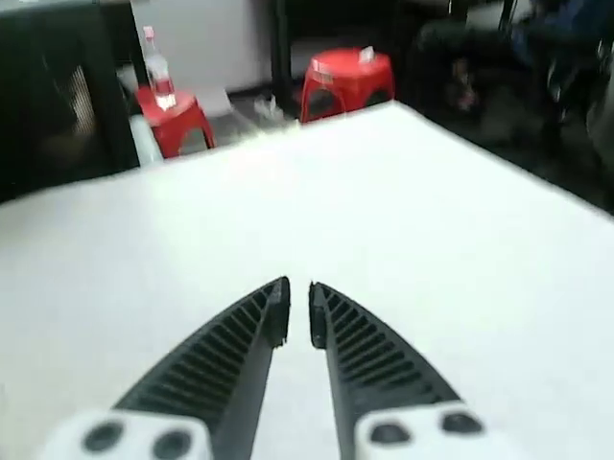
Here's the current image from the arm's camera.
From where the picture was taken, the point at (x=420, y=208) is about 0.459 m away.
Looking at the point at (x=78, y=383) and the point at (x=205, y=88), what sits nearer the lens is the point at (x=78, y=383).
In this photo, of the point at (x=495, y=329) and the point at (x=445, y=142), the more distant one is the point at (x=445, y=142).
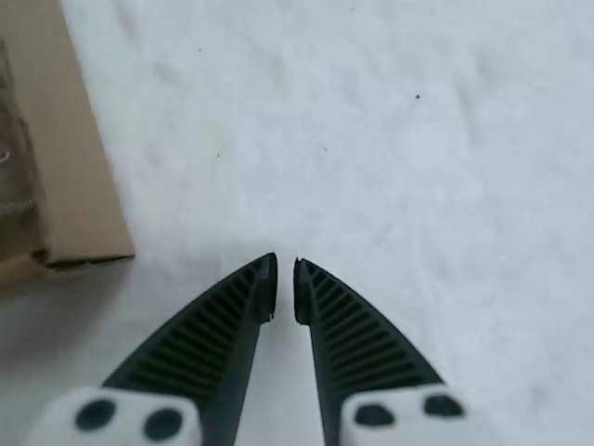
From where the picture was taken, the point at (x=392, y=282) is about 0.171 m away.
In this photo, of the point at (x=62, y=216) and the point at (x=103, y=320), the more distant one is the point at (x=103, y=320).
